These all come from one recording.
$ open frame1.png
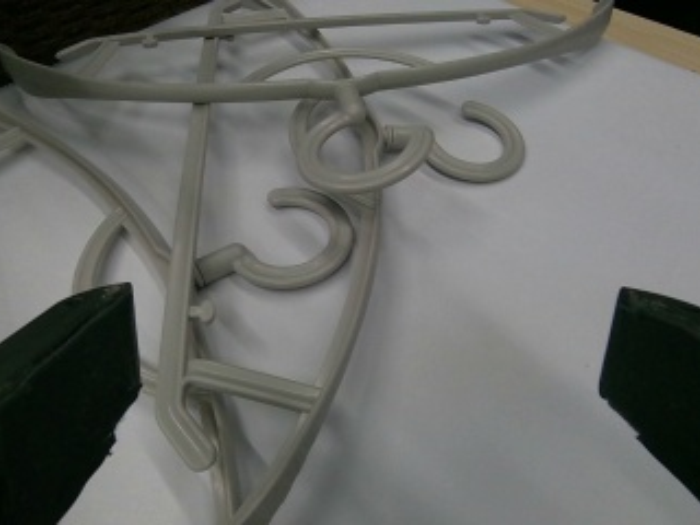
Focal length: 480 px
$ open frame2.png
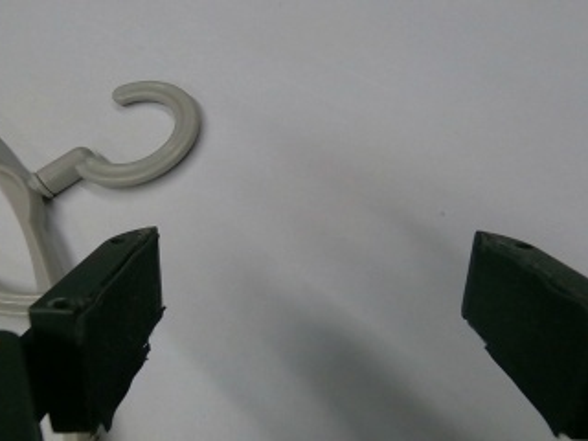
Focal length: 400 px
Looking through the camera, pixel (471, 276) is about 95 mm away.
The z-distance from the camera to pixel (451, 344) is 139 mm.
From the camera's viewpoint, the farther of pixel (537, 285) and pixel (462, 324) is pixel (462, 324).
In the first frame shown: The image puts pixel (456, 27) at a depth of 368 mm.
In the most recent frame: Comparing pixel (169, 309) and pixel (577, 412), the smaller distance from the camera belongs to pixel (577, 412).
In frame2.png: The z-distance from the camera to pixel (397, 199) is 167 mm.
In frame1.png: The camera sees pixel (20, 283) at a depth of 221 mm.
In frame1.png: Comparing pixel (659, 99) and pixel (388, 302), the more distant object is pixel (659, 99).
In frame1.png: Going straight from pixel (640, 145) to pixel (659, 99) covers 52 mm.
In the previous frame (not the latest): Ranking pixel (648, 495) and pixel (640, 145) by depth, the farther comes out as pixel (640, 145).
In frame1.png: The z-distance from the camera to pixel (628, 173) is 273 mm.
